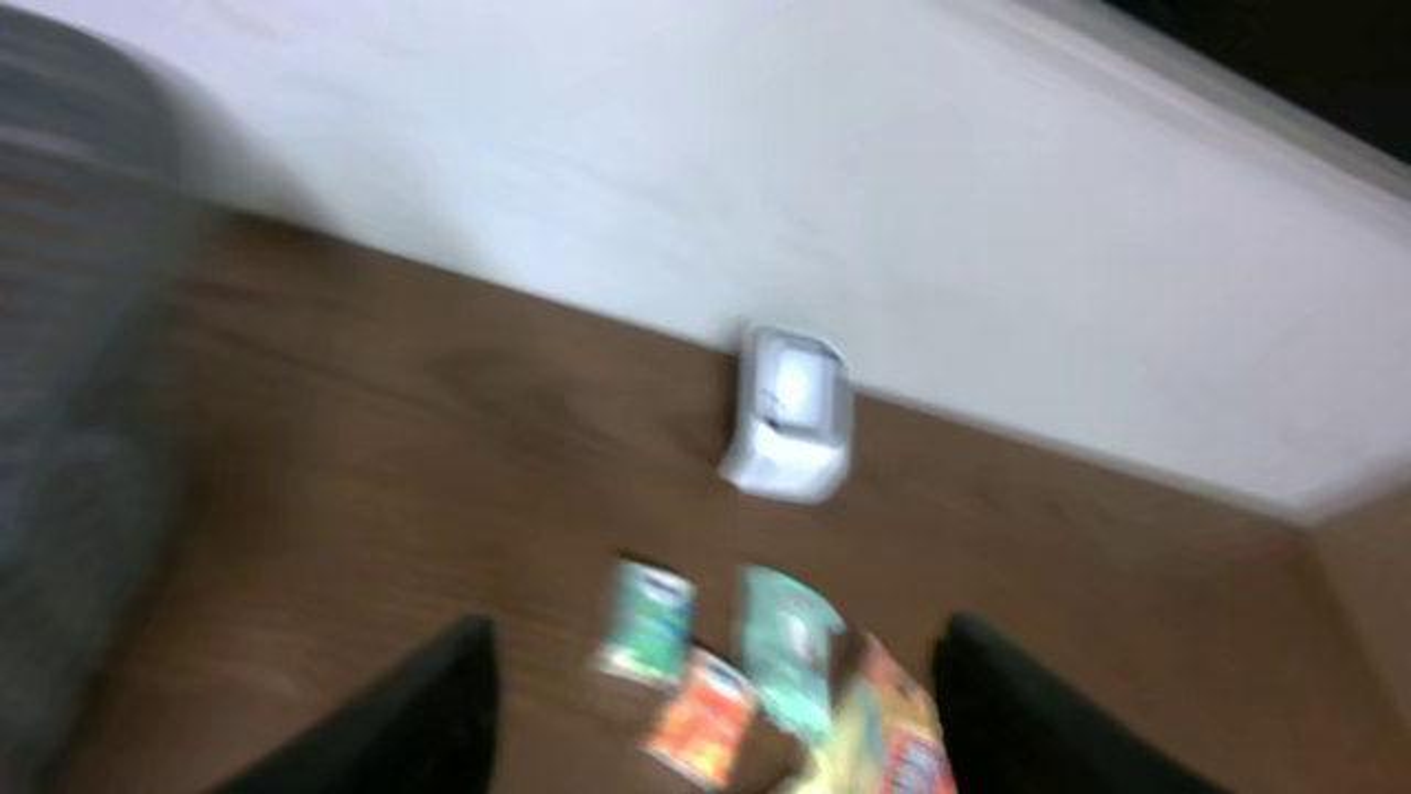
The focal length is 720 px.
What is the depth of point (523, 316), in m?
0.627
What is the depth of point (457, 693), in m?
0.084
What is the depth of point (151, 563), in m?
0.416
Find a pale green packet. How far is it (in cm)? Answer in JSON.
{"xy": [790, 620], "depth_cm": 54.7}
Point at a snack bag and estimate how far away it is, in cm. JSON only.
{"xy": [708, 715], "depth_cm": 47.3}
